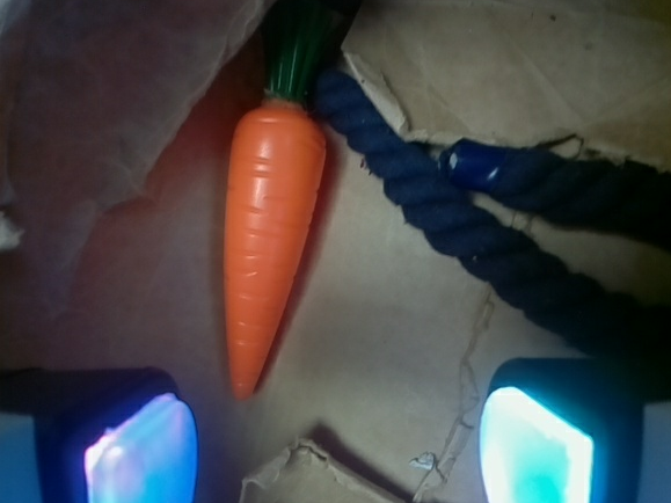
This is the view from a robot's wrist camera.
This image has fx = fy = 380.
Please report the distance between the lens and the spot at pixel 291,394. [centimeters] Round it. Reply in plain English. The camera is 13 centimetres from the spot at pixel 291,394.
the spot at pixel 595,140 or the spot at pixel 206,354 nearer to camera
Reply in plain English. The spot at pixel 595,140.
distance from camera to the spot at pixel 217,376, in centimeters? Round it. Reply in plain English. Roughly 13 centimetres from the viewpoint.
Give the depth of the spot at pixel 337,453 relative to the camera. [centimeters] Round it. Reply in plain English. The camera is 12 centimetres from the spot at pixel 337,453.
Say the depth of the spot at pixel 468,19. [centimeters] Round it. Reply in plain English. I'd say 12 centimetres.
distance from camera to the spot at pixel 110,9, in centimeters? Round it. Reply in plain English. 7 centimetres, roughly.
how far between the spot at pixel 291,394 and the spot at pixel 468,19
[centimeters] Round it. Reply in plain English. Roughly 14 centimetres in a straight line.
